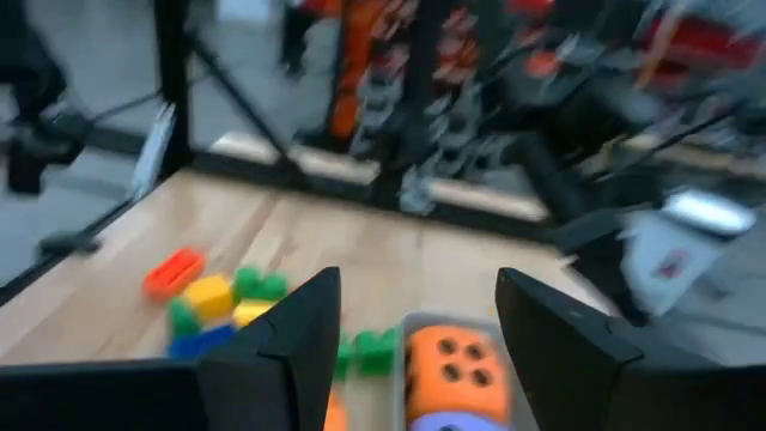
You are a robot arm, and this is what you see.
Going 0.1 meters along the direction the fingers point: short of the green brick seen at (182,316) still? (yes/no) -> yes
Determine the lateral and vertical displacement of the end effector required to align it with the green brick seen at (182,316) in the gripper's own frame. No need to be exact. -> 20 centimeters to the left / 16 centimeters down.
